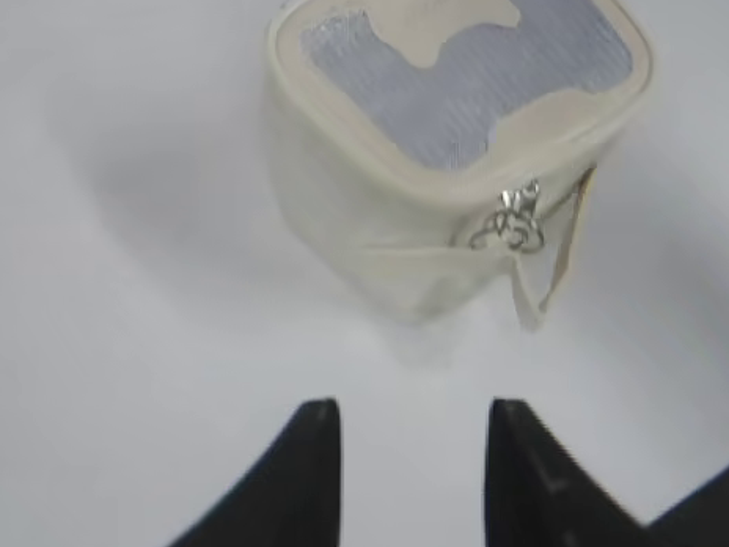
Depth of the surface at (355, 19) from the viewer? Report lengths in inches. 14.5 in
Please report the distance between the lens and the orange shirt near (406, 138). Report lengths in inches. I don't see an orange shirt.
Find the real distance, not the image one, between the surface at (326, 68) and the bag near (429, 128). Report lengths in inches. 2.3 in
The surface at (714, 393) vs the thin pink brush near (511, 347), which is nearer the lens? I don't see any thin pink brush in this image.
